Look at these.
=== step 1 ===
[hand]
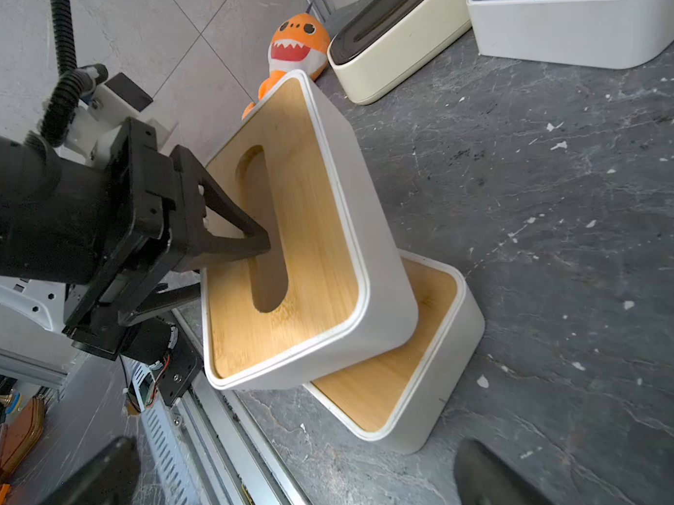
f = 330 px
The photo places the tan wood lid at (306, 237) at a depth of 18 cm.
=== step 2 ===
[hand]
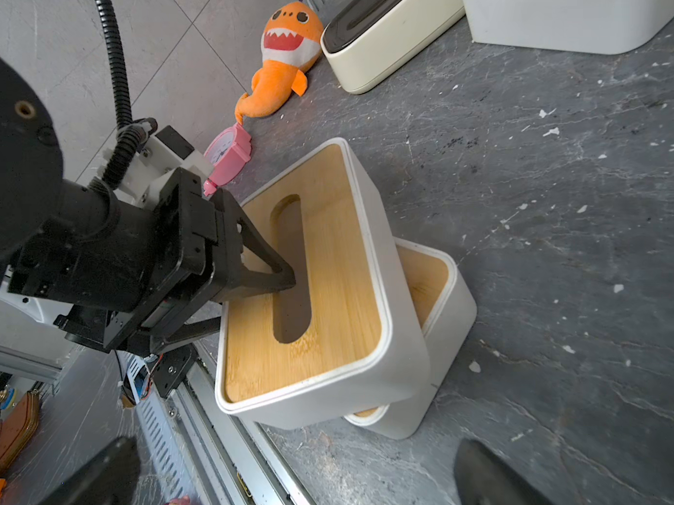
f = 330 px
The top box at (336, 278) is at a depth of 19 cm.
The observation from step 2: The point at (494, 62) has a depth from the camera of 39 cm.
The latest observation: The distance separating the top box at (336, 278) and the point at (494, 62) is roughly 33 cm.
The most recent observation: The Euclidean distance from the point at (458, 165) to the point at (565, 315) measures 17 cm.
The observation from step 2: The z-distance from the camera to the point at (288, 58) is 60 cm.
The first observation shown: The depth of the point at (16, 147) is 12 cm.
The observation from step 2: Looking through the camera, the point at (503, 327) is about 25 cm away.
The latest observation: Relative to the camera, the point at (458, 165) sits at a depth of 34 cm.
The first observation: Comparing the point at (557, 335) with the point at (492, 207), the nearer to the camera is the point at (557, 335).
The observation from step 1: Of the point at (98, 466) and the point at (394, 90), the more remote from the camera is the point at (394, 90).
